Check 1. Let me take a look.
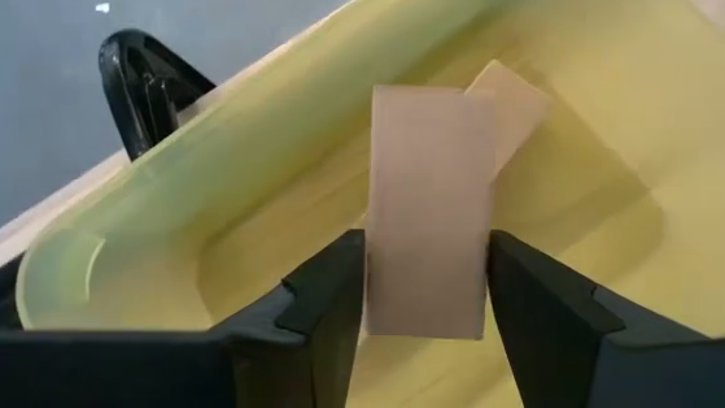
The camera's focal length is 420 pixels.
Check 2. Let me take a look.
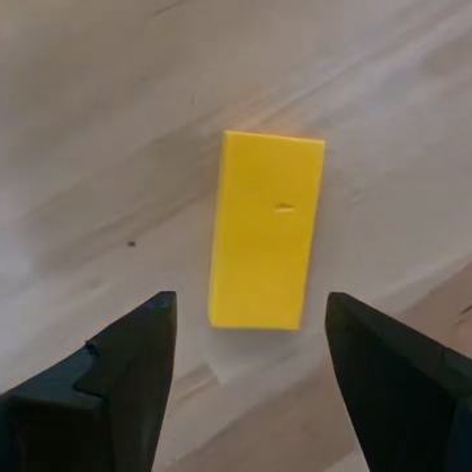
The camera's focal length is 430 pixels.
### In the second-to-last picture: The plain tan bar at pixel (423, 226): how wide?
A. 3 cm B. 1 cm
A. 3 cm

